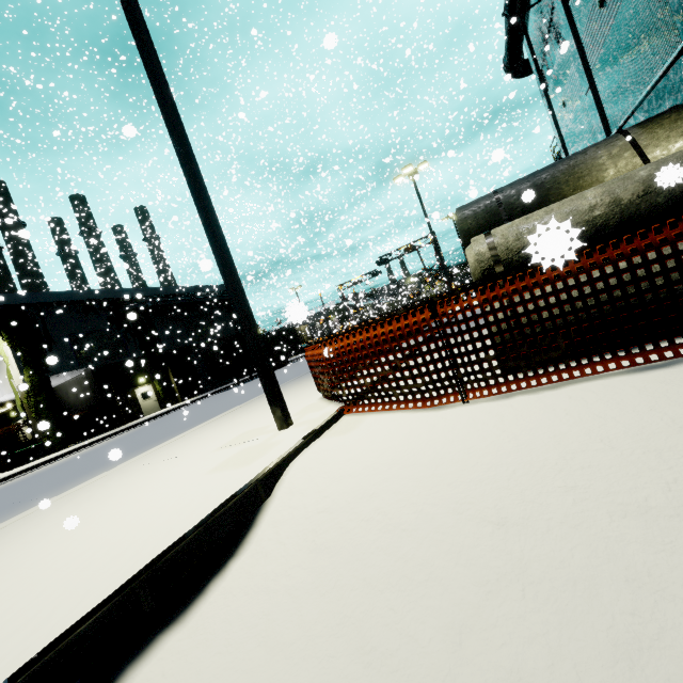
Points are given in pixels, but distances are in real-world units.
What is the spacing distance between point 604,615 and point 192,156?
615 centimetres

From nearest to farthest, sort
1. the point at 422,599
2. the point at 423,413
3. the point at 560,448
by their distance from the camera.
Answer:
the point at 422,599 < the point at 560,448 < the point at 423,413

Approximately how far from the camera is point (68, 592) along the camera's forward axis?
238cm

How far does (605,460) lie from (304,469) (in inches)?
104

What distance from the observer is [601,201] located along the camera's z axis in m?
3.96

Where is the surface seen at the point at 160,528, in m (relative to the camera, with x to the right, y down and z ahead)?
(-1.56, 1.62, 2.95)

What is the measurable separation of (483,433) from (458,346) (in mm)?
1095

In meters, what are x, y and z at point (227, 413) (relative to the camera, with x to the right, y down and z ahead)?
(-3.19, 2.02, 9.59)

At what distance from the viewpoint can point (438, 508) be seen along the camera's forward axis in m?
2.16

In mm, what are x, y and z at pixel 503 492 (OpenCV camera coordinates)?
(964, 900, 2035)

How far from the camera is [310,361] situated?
6172 mm

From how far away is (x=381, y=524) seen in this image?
228 centimetres

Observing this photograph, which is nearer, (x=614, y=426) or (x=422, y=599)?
(x=422, y=599)

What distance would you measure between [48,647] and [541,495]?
3800mm

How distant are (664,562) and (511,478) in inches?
30.7

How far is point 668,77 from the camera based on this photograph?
991cm

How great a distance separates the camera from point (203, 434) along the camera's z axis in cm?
732

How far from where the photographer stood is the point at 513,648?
1.41 meters

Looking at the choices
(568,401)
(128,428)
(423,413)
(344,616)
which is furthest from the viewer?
(128,428)

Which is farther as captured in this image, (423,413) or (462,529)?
(423,413)

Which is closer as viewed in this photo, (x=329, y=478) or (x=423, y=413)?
(x=329, y=478)

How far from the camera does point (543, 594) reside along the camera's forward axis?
5.04ft

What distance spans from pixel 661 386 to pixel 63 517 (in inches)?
266
